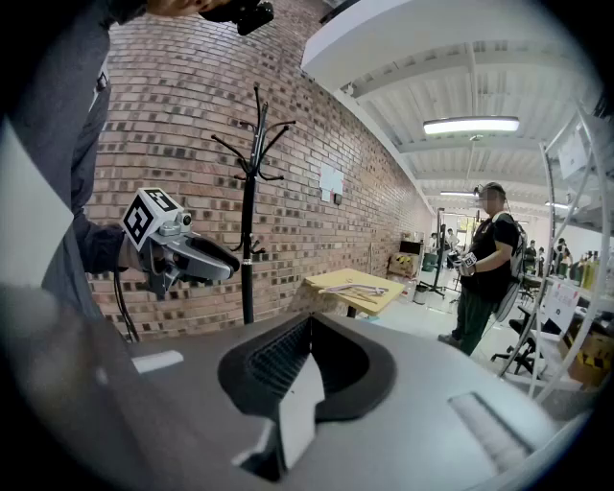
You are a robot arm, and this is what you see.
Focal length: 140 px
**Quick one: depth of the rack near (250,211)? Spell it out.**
Fifty-seven centimetres

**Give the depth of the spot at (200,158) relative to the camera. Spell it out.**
Fifty-six centimetres

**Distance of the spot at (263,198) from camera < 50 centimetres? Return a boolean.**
False

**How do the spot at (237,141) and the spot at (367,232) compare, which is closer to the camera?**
The spot at (237,141)

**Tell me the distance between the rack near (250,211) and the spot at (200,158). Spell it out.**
Forty-two centimetres

